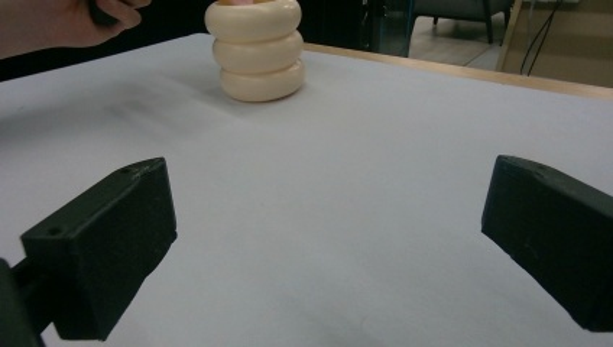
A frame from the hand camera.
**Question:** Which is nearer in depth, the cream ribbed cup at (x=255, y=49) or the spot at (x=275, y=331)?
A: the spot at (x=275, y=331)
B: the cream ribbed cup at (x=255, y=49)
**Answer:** A

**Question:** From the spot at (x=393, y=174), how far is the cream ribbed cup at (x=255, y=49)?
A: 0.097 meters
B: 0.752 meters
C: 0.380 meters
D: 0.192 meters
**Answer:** D

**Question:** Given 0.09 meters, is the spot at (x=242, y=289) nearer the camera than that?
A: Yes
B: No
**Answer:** B

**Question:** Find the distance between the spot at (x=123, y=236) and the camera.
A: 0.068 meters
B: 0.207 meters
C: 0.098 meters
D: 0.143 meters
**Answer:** A

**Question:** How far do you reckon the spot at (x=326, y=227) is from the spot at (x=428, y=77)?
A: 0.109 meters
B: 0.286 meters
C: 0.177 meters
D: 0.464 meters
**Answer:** B

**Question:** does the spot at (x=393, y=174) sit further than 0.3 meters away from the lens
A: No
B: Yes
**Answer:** A

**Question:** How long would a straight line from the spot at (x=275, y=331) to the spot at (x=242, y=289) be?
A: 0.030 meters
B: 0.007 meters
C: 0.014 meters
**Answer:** A

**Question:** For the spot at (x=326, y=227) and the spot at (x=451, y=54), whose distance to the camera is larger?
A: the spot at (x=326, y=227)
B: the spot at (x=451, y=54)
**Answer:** B

